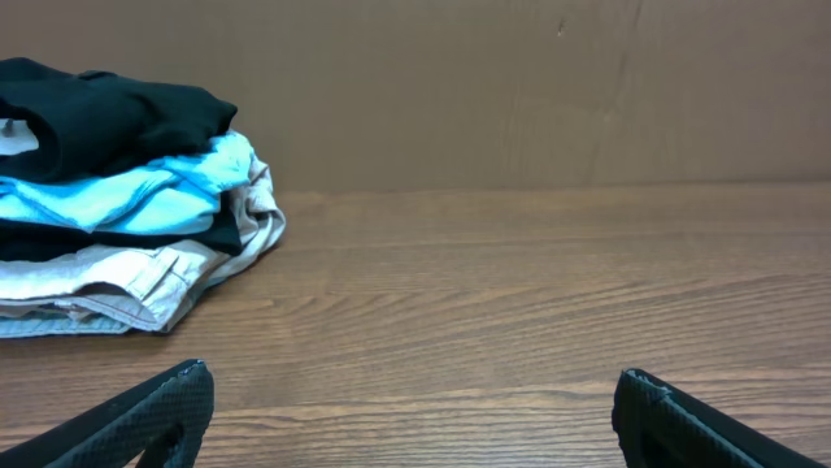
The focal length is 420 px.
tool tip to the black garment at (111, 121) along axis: 0.243 m.
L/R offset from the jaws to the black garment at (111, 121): 0.227 m left.
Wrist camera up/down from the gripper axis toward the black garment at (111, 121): Up.
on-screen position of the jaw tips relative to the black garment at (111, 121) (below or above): Below.
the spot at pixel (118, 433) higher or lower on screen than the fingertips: Lower.
